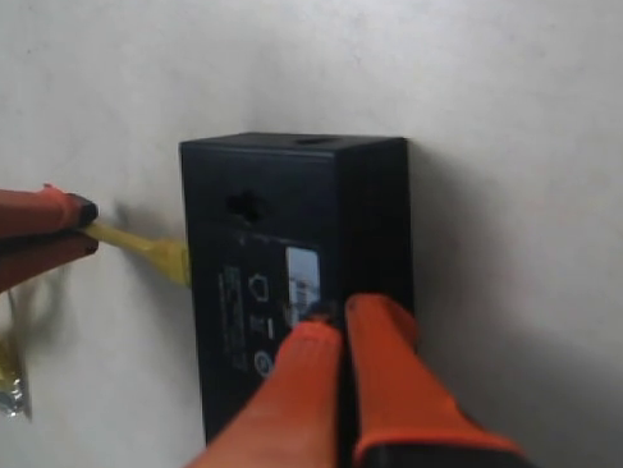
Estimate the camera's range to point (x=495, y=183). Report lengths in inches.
approx. 5 inches
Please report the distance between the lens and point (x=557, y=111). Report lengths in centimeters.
approx. 10 centimeters
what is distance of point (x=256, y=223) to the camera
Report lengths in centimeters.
approx. 13 centimeters
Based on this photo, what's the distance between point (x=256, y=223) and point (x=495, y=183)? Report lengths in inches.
approx. 2 inches
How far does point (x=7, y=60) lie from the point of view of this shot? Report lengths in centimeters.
approx. 26 centimeters
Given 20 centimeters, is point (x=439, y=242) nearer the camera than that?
yes
